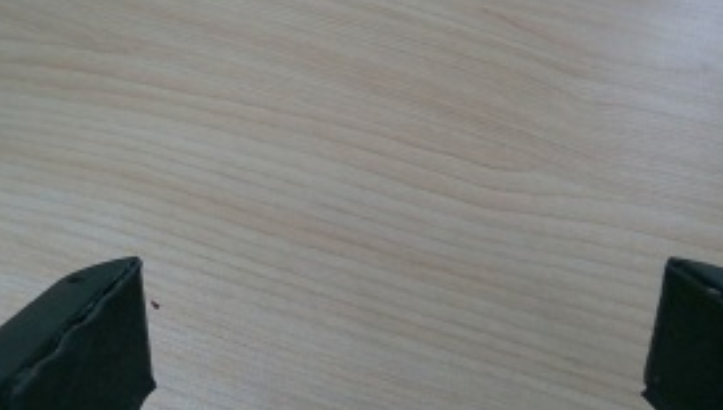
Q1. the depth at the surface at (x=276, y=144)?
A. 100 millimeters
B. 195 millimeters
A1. B. 195 millimeters

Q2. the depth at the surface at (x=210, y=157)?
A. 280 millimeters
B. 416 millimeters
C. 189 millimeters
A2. C. 189 millimeters

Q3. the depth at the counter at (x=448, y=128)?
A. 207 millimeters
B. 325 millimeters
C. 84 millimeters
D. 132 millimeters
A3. A. 207 millimeters

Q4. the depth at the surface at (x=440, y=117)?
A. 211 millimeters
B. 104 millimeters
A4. A. 211 millimeters

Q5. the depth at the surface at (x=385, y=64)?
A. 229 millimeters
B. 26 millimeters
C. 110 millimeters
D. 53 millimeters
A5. A. 229 millimeters

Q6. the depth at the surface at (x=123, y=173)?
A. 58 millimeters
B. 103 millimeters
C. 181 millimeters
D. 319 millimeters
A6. C. 181 millimeters

